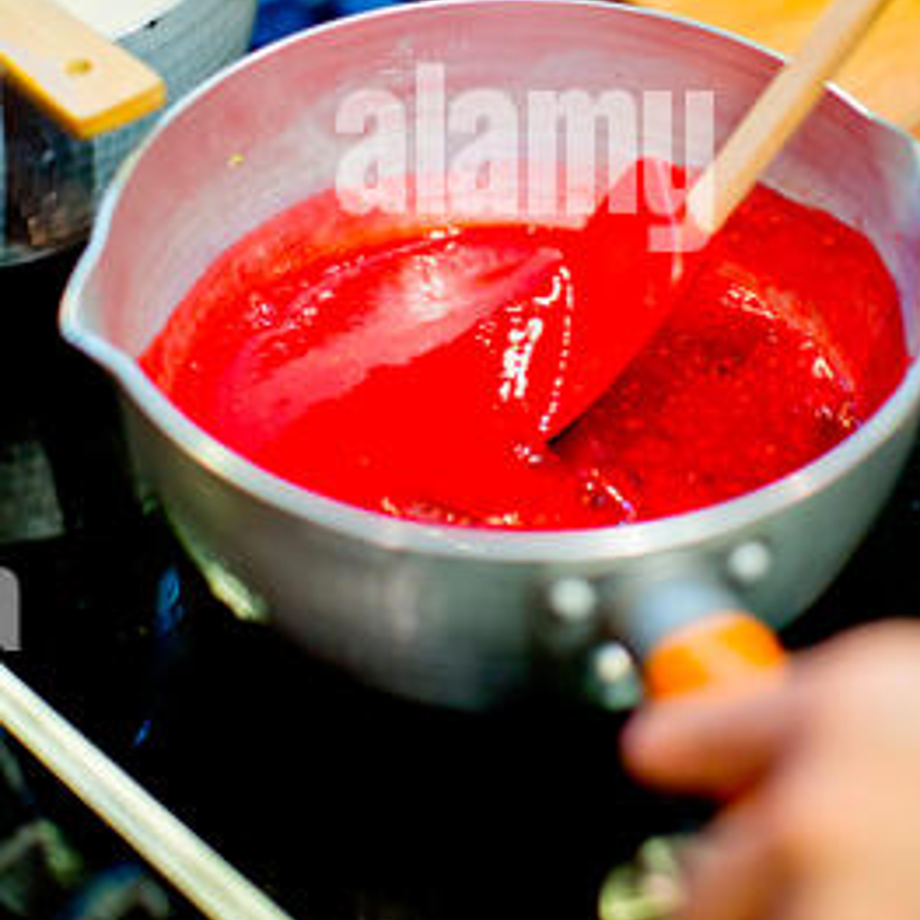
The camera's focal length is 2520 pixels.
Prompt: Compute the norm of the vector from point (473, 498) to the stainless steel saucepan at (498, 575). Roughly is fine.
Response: 9 cm

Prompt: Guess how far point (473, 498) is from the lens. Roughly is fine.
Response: 65 cm

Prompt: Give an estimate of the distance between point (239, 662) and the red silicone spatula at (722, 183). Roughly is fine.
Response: 18 cm

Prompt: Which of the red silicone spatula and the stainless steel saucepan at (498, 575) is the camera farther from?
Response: the red silicone spatula

